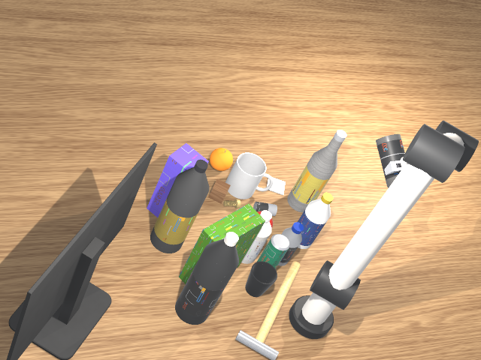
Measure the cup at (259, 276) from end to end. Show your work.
Real size ~ 9.2 cm
Endpoints: (246, 290), (271, 265)
Size in pixels = sqrt((271 - 246)**2 + (290 - 265)**2) = 35 px
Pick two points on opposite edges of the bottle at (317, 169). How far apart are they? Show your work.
Real size ~ 7.5 cm
Endpoints: (307, 163), (330, 177)
Size in pixels = sqrt((330 - 307)**2 + (177 - 163)**2) = 27 px
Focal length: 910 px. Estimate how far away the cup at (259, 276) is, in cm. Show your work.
Distance = focal length * real size / size in pixels = 910 * 9.2 / 35 = 239.2 cm
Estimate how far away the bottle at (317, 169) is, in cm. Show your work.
Distance = focal length * real size / size in pixels = 910 * 7.5 / 27 = 252.8 cm
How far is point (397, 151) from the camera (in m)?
2.348
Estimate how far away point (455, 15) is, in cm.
364.0
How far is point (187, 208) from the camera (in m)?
2.230
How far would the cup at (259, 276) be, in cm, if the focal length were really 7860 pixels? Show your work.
Distance = focal length * real size / size in pixels = 7860 * 9.2 / 35 = 2066.1 cm
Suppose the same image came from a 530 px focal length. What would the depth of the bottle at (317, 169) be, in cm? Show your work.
Distance = focal length * real size / size in pixels = 530 * 7.5 / 27 = 147.2 cm
